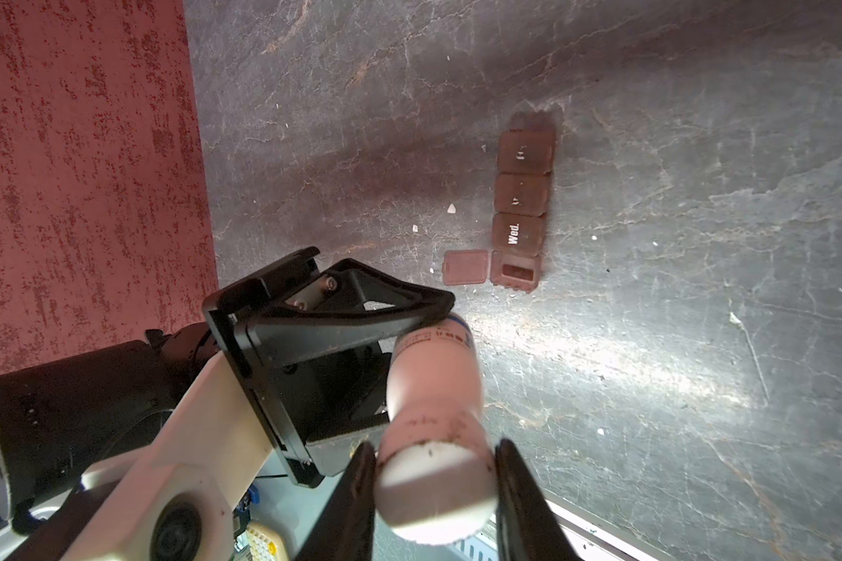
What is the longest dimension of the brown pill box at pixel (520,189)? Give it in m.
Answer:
0.041 m.
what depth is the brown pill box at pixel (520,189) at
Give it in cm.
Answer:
26.5 cm.
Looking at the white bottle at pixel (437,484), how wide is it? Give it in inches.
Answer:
1.0 in.
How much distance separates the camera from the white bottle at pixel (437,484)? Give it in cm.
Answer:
8.2 cm.
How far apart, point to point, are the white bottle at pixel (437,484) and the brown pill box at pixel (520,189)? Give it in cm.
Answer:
21.9 cm.
